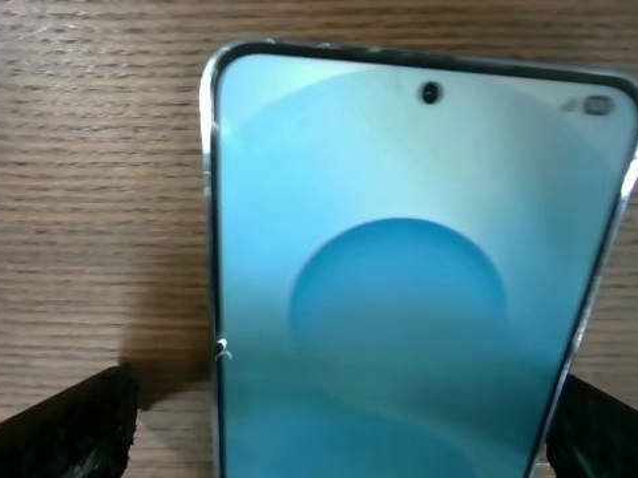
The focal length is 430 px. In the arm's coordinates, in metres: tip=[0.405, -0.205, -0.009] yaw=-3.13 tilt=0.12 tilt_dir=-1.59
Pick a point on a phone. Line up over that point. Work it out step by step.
Phone: pixel (422, 173)
Where the gripper would land: (340, 392)
Error right in the picture ≈ 0.013 m
Error up in the picture ≈ 0.051 m
Picture right, in the arm's axes = (cos(yaw), sin(yaw)) = (cos(-3.13), sin(-3.13)) = (-1.000, -0.012)
Picture up, in the arm's axes = (-sin(yaw), cos(yaw)) = (0.012, -1.000)
Move = error right × picture right + error up × picture up = 0.013 × (-1.000, -0.012) + 0.051 × (0.012, -1.000) = (-0.012, -0.051) m
New position = tip + move = (0.405, -0.205) + (-0.012, -0.051) = (0.393, -0.256) m
Distance to move = √((-0.012)² + (-0.051)²) = 0.052 m
Lined up to begin with (within 0.02 m)? 0.052 ≥ 0.02, so no
